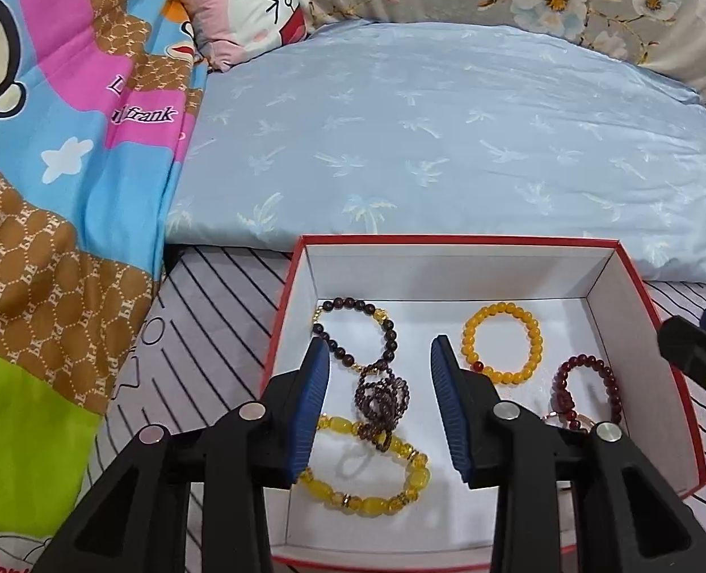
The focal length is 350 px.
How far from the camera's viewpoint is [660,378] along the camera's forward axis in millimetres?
145

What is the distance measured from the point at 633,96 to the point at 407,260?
2.520 feet

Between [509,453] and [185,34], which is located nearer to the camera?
[509,453]

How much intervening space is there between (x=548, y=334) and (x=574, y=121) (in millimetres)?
357

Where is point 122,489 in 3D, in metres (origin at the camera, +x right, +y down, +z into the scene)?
(-0.051, 0.046, 0.054)

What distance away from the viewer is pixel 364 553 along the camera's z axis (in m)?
0.151

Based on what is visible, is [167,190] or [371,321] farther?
[167,190]

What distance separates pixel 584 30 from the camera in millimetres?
606

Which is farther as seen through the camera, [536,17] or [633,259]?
[536,17]

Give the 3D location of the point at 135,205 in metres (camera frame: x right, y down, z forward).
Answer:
(-0.207, -0.071, 0.276)

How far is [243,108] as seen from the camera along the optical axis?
421 millimetres

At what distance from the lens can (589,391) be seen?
194mm

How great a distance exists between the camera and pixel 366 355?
231mm

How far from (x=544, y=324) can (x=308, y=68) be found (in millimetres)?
549

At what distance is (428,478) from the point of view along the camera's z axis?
17.5 cm

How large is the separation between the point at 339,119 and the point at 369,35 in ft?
1.520

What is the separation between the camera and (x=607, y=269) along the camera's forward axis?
21.1 cm
